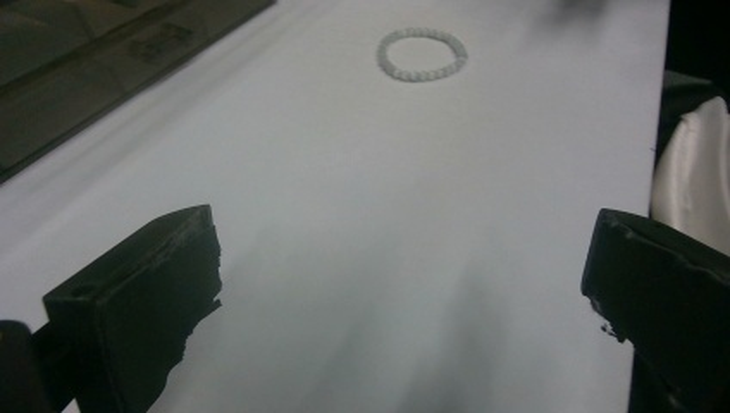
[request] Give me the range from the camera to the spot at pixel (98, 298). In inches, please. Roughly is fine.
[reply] 2 inches.
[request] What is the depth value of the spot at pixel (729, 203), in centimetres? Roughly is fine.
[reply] That's 18 centimetres.
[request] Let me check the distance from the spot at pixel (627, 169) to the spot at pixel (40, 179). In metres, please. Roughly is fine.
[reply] It comes to 0.30 metres.
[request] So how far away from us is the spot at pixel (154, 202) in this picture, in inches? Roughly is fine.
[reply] The depth is 7 inches.
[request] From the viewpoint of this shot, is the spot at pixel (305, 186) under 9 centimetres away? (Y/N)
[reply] N
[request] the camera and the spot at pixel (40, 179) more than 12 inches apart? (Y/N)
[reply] N
